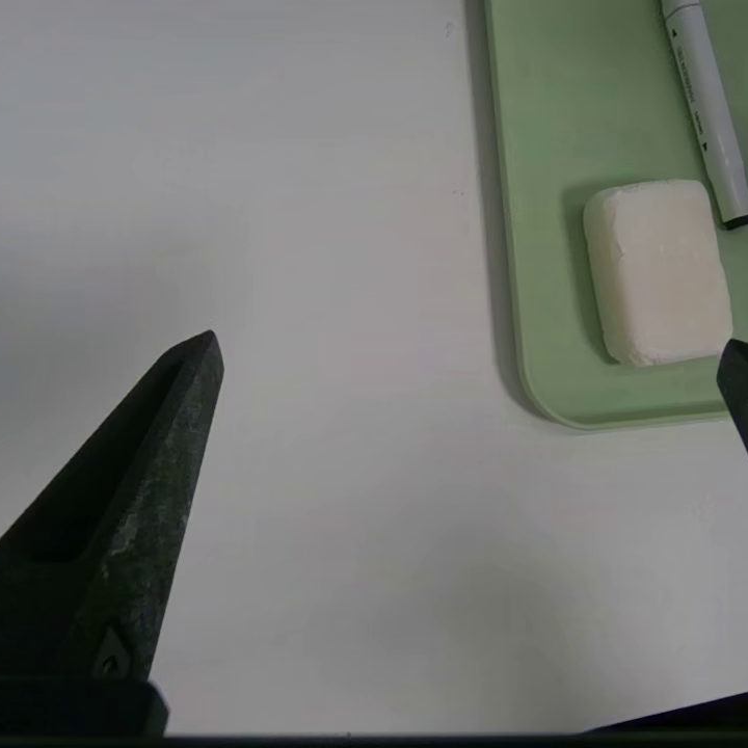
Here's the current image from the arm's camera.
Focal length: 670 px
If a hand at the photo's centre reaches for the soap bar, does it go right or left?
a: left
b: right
b
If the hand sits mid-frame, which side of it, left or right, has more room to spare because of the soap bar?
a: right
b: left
b
